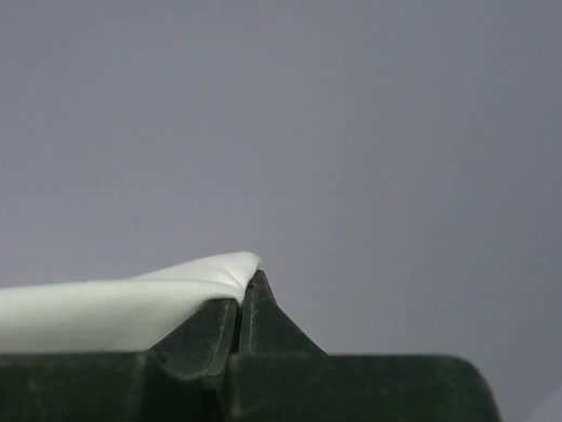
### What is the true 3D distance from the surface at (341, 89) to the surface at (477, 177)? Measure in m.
~0.147 m.

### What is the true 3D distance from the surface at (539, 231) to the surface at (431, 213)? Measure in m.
~0.100 m.

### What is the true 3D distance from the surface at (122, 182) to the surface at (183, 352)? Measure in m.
~0.427 m.

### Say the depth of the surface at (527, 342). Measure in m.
~0.483 m.

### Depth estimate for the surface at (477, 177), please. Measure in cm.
~39.0 cm.

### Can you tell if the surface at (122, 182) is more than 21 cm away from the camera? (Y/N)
Y.

